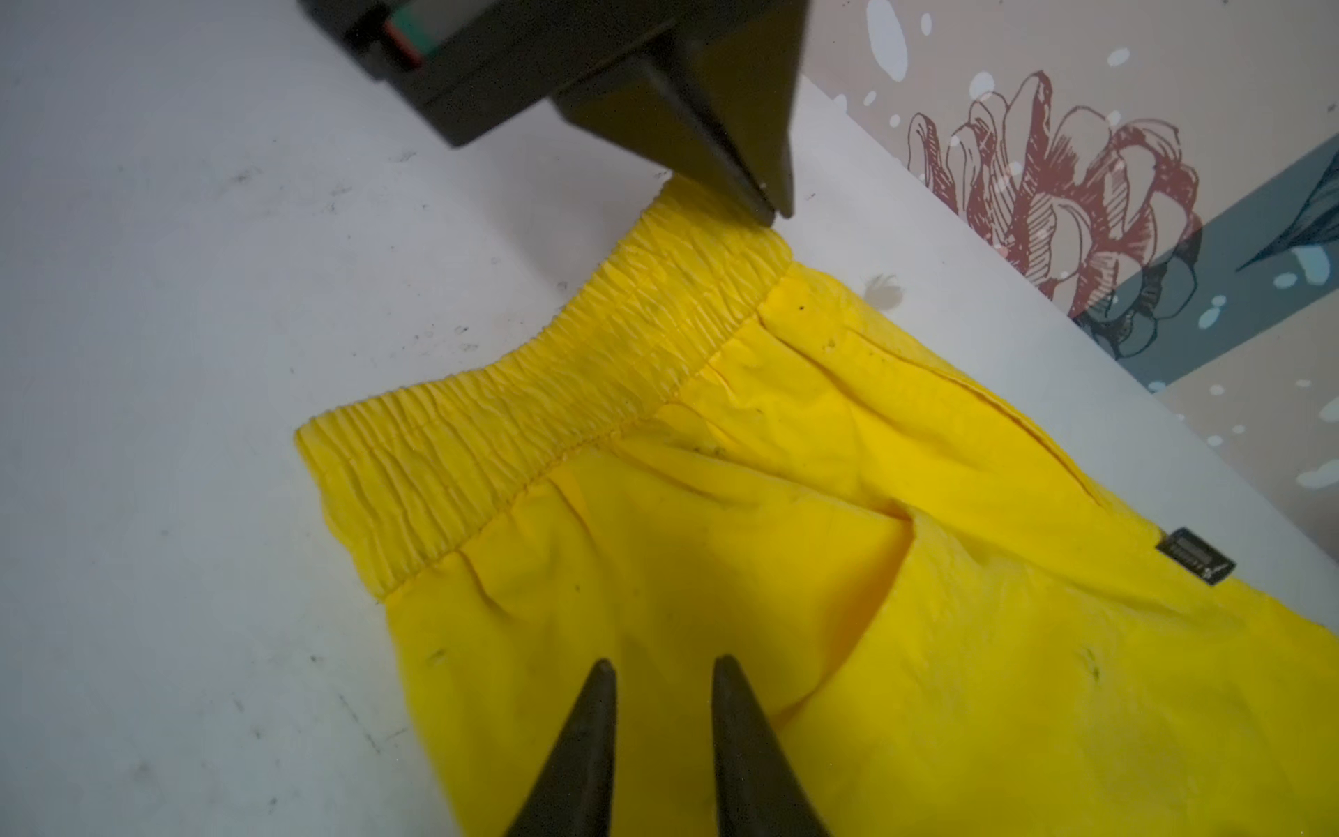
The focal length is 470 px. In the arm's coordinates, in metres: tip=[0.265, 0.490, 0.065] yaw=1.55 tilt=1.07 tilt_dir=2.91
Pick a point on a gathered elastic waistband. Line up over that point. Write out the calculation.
Gathered elastic waistband: at (420, 460)
Where the gripper would land: (594, 697)
Gap right in the picture: about -0.060 m
Gap up in the picture: about 0.058 m
Picture right, in the arm's axes = (cos(yaw), sin(yaw)) = (cos(1.55), sin(1.55)) = (0.021, 1.000)
Picture up, in the arm's axes = (-sin(yaw), cos(yaw)) = (-1.000, 0.021)
Move = gap right * picture right + gap up * picture up = -0.060 * (0.021, 1.000) + 0.058 * (-1.000, 0.021) = (-0.059, -0.059) m
Target = tip + move = (0.265, 0.490) + (-0.059, -0.059) = (0.206, 0.431) m
Distance to move = sqrt((-0.059)^2 + (-0.059)^2) = 0.083 m
Lined up before the move (within 0.02 m)? 0.083 >= 0.02, so no
